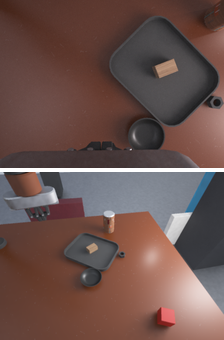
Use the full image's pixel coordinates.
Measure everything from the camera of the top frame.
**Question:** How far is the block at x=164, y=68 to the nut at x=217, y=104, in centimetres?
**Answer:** approximately 17.9 centimetres

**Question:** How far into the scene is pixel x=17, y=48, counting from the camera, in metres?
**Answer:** approximately 0.420 metres

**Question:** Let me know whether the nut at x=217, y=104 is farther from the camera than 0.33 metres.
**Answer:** yep

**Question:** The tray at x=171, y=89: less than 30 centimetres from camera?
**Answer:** nope

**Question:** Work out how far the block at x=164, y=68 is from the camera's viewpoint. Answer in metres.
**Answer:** approximately 0.397 metres

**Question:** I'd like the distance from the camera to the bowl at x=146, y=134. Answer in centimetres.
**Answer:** approximately 42.5 centimetres

